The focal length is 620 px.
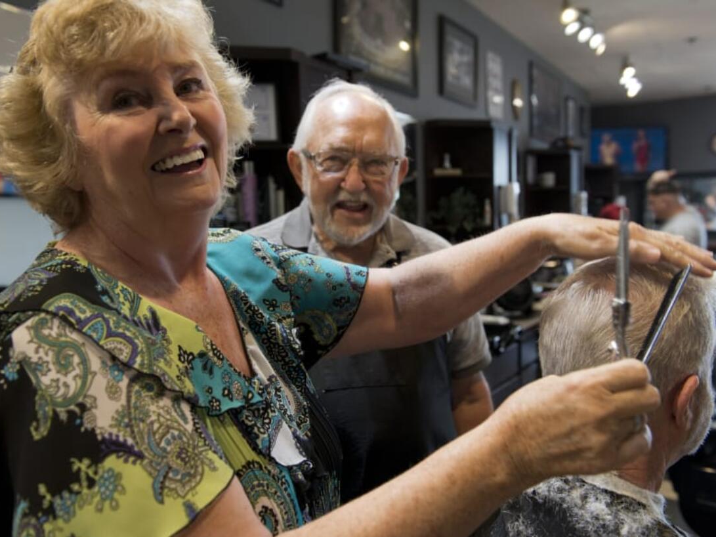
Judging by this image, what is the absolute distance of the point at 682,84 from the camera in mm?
9379

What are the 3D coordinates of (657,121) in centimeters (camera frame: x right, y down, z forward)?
(504, -247, 1055)

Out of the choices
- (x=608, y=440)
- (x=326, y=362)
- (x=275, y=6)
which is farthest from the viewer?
(x=275, y=6)

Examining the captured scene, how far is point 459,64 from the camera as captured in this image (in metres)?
5.59

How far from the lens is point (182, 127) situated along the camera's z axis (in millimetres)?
901

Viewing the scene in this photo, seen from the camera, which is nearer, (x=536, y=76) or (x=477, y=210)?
(x=477, y=210)

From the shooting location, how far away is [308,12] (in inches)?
143

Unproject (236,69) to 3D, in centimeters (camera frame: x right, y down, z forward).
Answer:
(-24, -40, 124)

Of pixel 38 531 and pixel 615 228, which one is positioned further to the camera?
pixel 615 228

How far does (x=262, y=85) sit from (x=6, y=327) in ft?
7.59

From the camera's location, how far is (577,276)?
3.99 ft

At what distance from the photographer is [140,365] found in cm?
75

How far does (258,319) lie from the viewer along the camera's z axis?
107cm

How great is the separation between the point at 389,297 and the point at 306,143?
66 cm

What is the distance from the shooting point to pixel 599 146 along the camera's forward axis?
424 inches

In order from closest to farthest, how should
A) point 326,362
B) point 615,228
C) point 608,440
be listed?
point 608,440, point 615,228, point 326,362

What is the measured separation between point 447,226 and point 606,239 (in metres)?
3.82

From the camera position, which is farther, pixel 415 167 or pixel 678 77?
pixel 678 77

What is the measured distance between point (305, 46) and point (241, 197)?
129 cm

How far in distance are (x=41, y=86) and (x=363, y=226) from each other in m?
0.95

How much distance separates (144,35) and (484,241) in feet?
2.49

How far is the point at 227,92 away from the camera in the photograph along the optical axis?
3.67 ft

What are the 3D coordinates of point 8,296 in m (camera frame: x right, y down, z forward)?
(-0.44, 0.03, 0.77)
